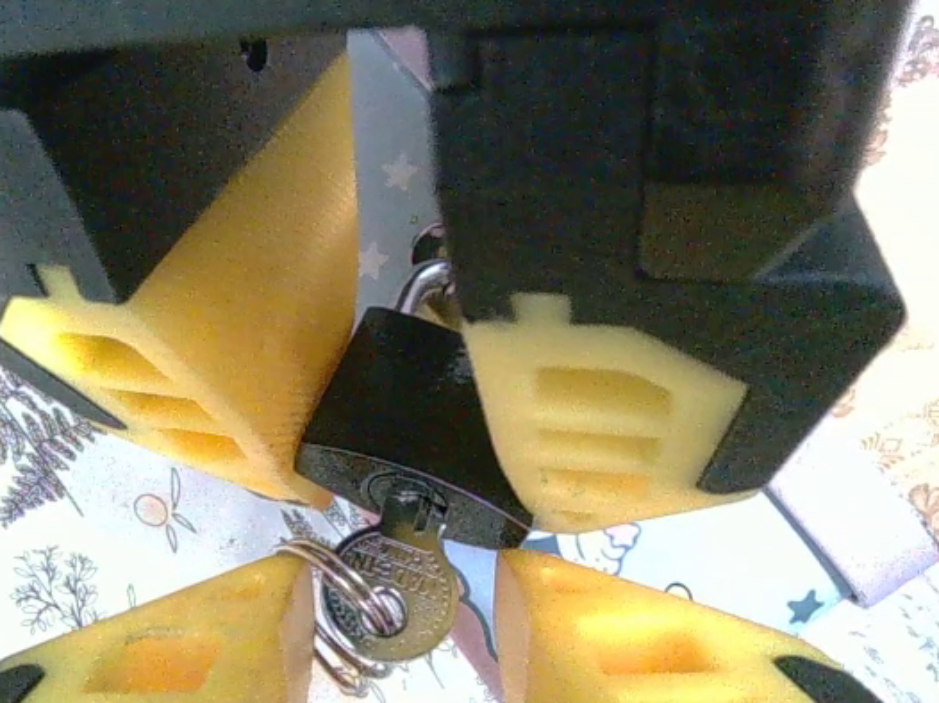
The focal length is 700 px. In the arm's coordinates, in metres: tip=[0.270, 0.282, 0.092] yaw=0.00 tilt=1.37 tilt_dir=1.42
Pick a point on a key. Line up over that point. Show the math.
Key: at (397, 554)
Going straight down, the gripper lands at: (405, 586)
Error right in the image ≈ -0.007 m
Error up in the image ≈ -0.002 m
Image right, in the arm's axes = (cos(yaw), sin(yaw)) = (cos(0.00), sin(0.00)) = (1.000, 0.000)
Image up, in the arm's axes = (-sin(yaw), cos(yaw)) = (0.000, 1.000)
Move = error right × image right + error up × image up = -0.007 × (1.000, 0.000) + (-0.002) × (0.000, 1.000) = (-0.007, -0.002) m
New position = tip + move = (0.270, 0.282) + (-0.007, -0.002) = (0.263, 0.280) m
Length of the move = √((-0.007)² + (-0.002)²) = 0.007 m
Lined up before moving (within 0.02 m)? 0.007 < 0.02, so yes
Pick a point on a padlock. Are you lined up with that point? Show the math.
Padlock: at (397, 418)
Going straight down, the gripper lands at: (405, 586)
Error right in the image ≈ -0.012 m
Error up in the image ≈ 0.013 m
Image right, in the arm's axes = (cos(yaw), sin(yaw)) = (cos(0.00), sin(0.00)) = (1.000, 0.000)
Image up, in the arm's axes = (-sin(yaw), cos(yaw)) = (0.000, 1.000)
Move = error right × image right + error up × image up = -0.012 × (1.000, 0.000) + 0.013 × (0.000, 1.000) = (-0.012, 0.013) m
New position = tip + move = (0.270, 0.282) + (-0.012, 0.013) = (0.258, 0.295) m
Length of the move = √((-0.012)² + 0.013²) = 0.018 m
Lined up (within 0.02 m)? 0.018 < 0.02, so yes
